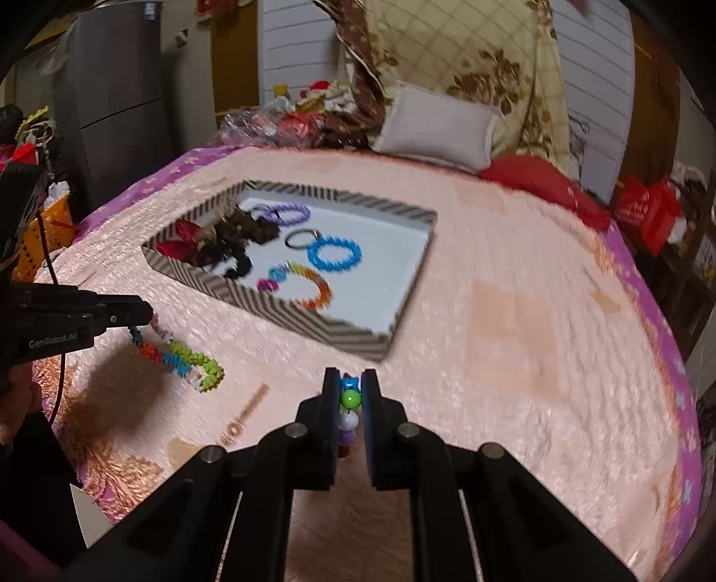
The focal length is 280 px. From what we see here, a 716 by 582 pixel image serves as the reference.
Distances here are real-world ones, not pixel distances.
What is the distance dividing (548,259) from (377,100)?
0.895 m

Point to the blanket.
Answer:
(514, 358)

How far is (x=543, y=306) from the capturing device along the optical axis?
26.4cm

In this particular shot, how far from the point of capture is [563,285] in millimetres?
295

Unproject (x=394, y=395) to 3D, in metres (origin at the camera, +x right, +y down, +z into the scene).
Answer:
(0.036, 0.066, 0.194)

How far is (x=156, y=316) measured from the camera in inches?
9.47

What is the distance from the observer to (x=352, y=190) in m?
0.476

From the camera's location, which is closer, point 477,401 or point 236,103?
point 477,401

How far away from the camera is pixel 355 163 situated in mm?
611

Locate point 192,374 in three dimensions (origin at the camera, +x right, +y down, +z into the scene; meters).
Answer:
(-0.128, 0.058, 0.198)

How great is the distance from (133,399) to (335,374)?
0.197m

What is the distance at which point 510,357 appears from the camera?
0.709ft

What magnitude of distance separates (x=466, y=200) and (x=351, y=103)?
2.361 feet

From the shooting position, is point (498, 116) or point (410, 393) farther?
point (498, 116)

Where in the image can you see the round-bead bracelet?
(350, 403)

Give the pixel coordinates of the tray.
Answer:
(313,320)

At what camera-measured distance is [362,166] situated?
0.590 meters

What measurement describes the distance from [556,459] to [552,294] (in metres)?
0.219

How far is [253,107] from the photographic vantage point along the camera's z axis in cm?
109.3

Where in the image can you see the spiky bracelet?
(178, 358)

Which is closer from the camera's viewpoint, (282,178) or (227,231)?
(227,231)
